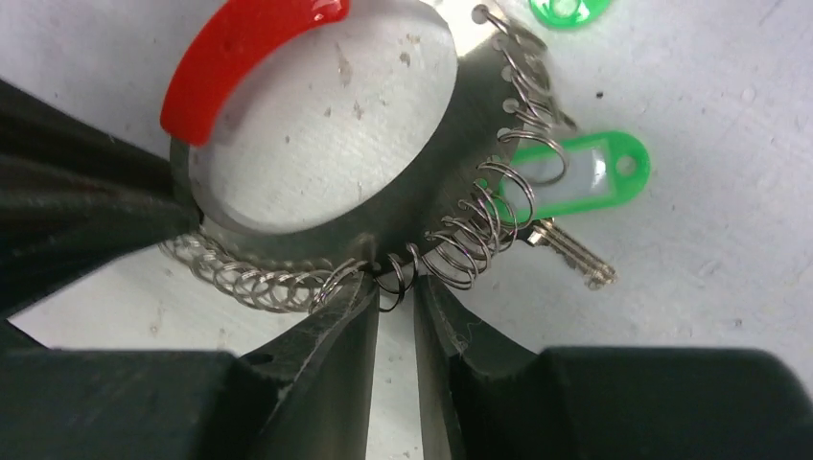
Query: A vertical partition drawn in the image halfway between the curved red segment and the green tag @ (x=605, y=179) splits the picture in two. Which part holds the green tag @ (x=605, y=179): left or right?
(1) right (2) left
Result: 1
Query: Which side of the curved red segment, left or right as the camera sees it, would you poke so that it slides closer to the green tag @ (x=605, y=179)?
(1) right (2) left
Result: 2
